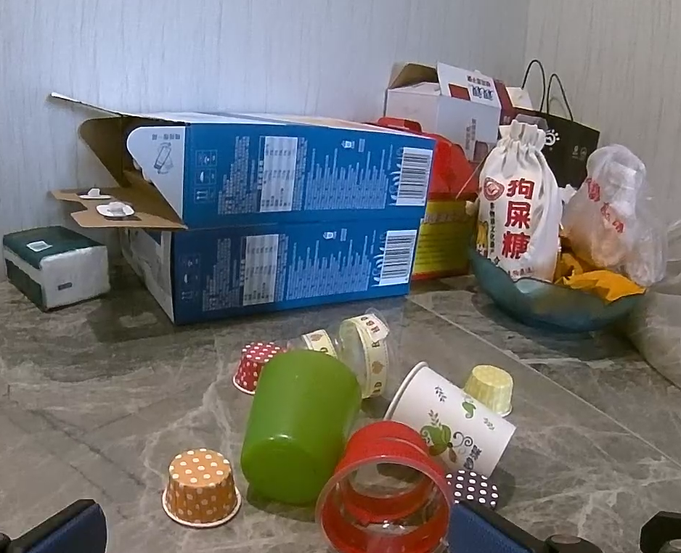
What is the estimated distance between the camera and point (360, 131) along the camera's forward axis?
1.893 ft

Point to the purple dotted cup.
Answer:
[474, 489]

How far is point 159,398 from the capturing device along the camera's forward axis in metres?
0.41

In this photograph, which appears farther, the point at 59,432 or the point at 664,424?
the point at 664,424

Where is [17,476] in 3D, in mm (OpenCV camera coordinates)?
(-214, 127, 297)

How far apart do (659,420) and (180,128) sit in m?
0.54

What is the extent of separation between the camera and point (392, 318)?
2.025 ft

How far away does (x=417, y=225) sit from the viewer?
26.34 inches

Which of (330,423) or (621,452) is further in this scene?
(621,452)

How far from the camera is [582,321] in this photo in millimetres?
602

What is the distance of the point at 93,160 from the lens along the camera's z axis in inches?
26.11

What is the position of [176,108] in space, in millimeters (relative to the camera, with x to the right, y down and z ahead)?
(-220, -243, 714)

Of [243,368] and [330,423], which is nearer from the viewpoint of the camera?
[330,423]

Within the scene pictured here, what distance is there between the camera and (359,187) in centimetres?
59.8

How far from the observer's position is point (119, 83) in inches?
25.68

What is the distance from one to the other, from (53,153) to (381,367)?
20.16 inches

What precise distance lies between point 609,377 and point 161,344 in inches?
18.84

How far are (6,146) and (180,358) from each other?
1.264 ft
